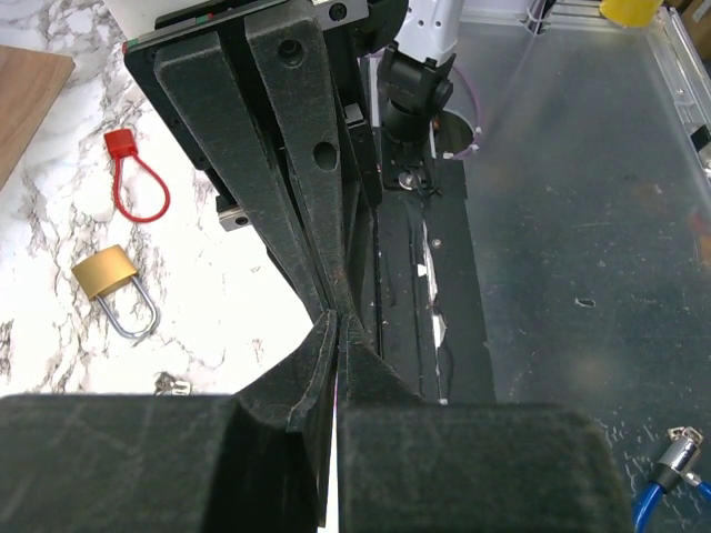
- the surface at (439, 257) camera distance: 54.5 centimetres
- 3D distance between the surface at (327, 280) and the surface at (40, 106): 63.8 centimetres
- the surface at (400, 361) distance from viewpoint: 48.7 centimetres
